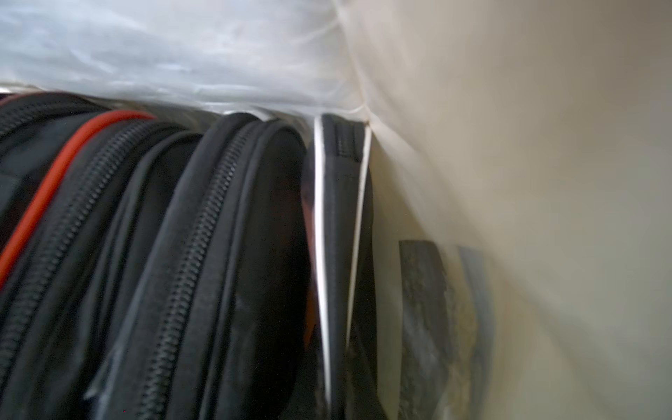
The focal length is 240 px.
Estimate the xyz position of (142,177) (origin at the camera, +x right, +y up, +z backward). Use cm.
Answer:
(-6.4, 1.0, -8.0)

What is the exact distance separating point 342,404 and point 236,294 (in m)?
0.040

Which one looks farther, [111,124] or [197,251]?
[111,124]

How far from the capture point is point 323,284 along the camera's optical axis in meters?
0.071

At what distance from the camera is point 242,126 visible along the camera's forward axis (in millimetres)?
94

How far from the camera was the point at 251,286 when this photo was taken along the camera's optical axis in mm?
72

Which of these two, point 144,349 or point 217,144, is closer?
point 144,349

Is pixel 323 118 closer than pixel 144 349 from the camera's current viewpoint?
No

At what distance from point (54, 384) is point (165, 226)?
0.149 feet

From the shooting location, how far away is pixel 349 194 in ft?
0.250

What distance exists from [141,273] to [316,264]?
0.054 meters

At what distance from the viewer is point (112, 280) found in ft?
0.228

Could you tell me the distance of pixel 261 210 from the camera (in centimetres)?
8.1

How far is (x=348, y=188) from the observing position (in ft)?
0.250

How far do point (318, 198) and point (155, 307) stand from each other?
0.169 ft

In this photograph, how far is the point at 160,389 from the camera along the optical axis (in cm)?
5.8

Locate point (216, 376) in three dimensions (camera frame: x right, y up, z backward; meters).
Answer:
(-0.031, -0.042, -0.063)
